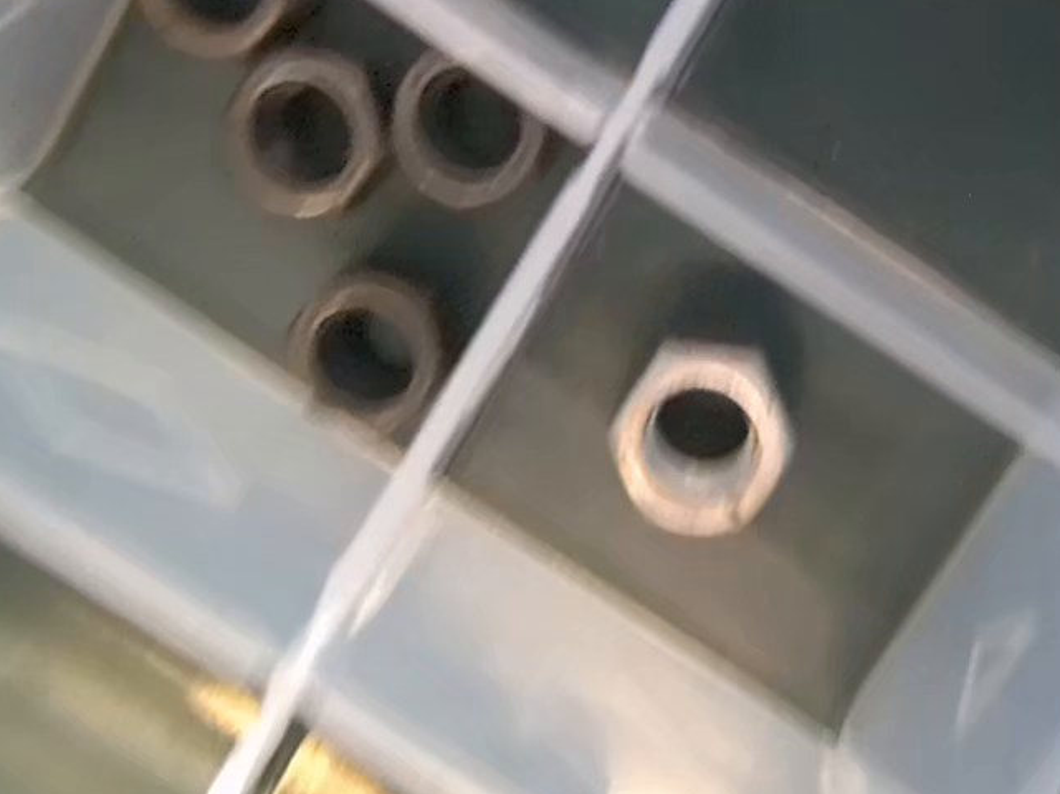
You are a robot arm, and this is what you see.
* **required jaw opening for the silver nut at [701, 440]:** 2.5 cm
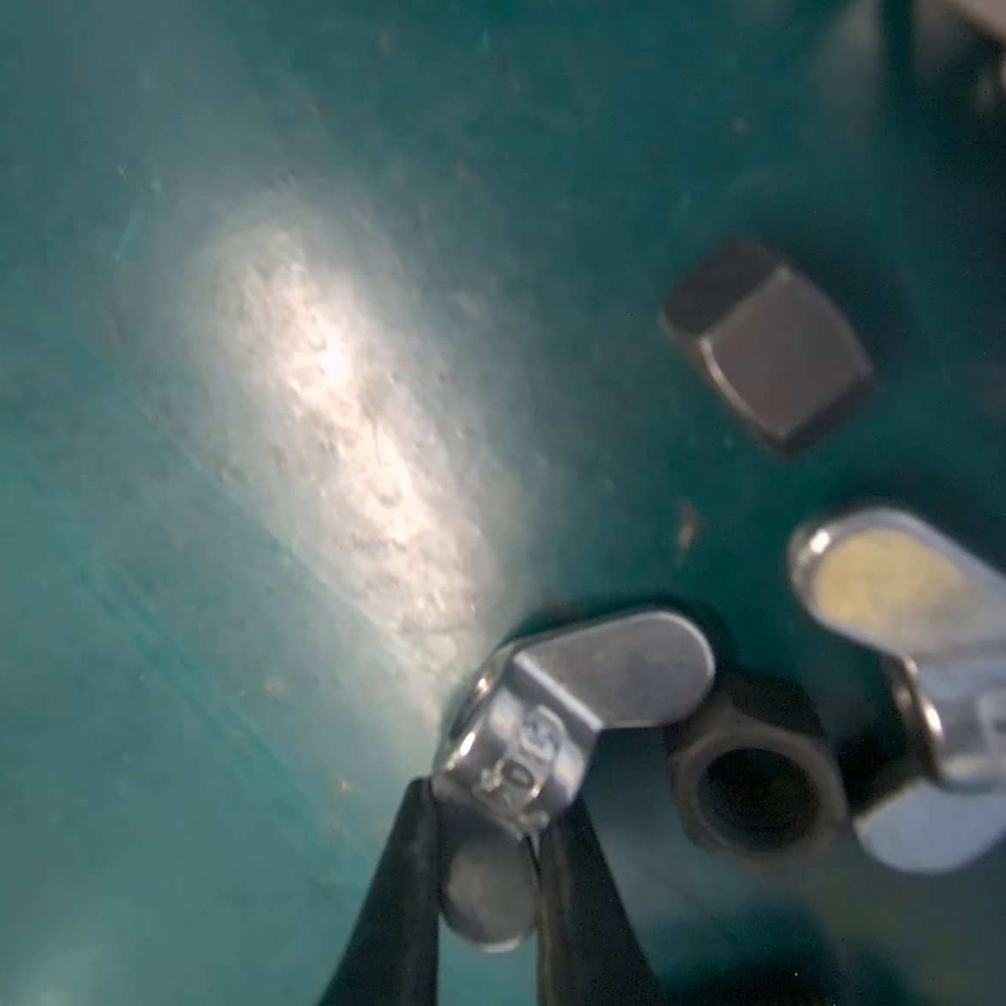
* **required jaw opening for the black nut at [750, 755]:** 2.1 cm
